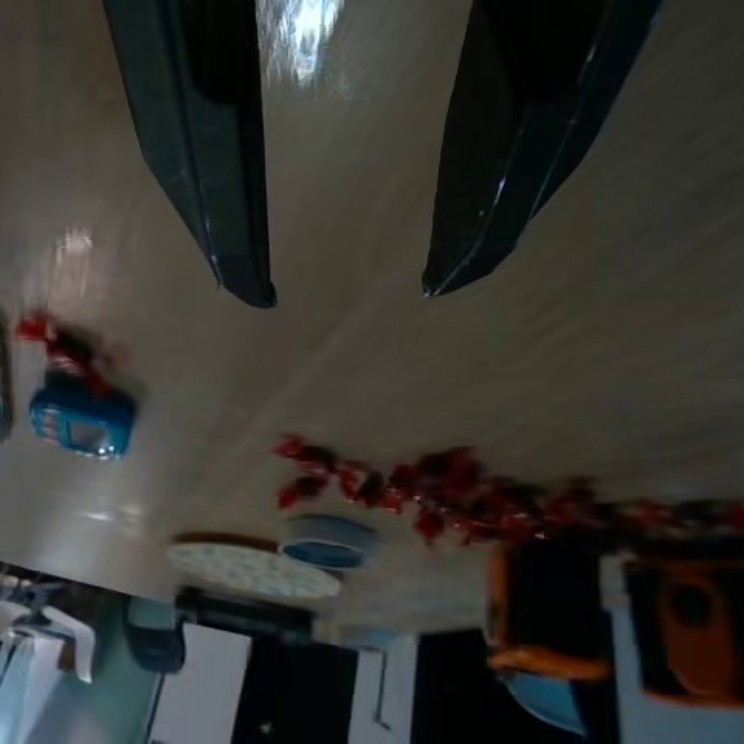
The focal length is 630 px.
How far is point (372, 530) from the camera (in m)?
0.492
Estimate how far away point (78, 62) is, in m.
0.174
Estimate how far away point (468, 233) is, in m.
0.086
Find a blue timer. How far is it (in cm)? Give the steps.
Position in the image: (90, 425)
Edge pixels: (31, 400), (130, 432)
Apparent span = √((130 − 31)² + (432 − 400)²) = 104 px
Physical span ≈ 5.7 cm
Distance = focal length × physical span ÷ apparent span = 630 × 5.7 ÷ 104 = 34.5 cm
